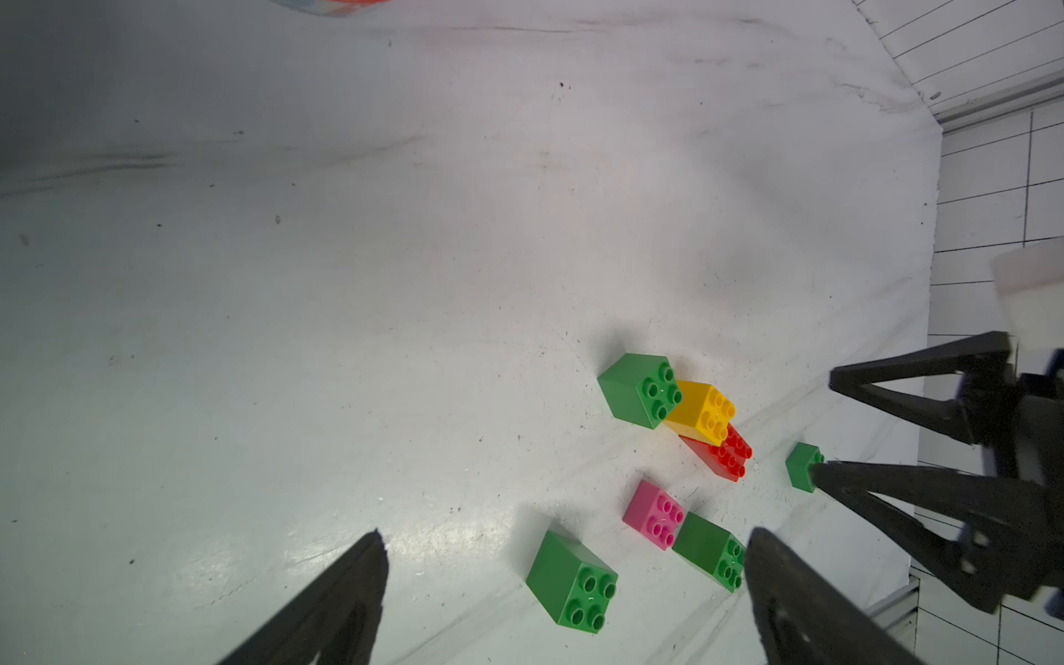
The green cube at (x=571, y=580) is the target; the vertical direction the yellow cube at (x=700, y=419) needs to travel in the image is down.
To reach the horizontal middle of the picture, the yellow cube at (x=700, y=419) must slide left.
